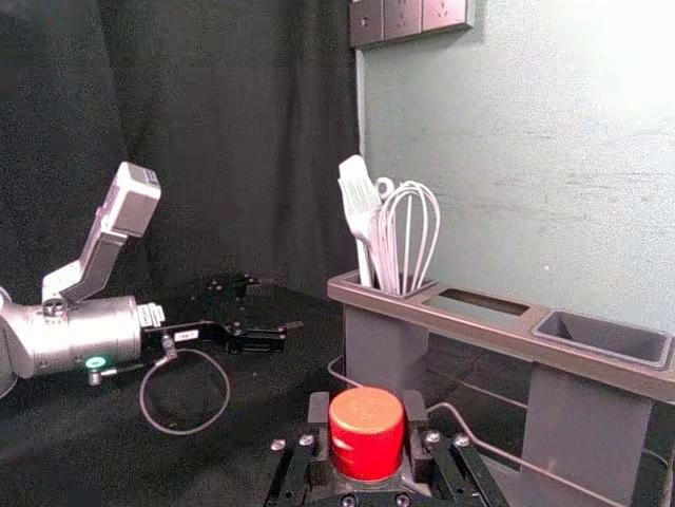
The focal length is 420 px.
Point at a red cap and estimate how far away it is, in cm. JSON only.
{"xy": [366, 434], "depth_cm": 13.5}
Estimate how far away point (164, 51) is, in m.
0.732
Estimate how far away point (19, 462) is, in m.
0.383
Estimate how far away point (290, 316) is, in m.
0.676
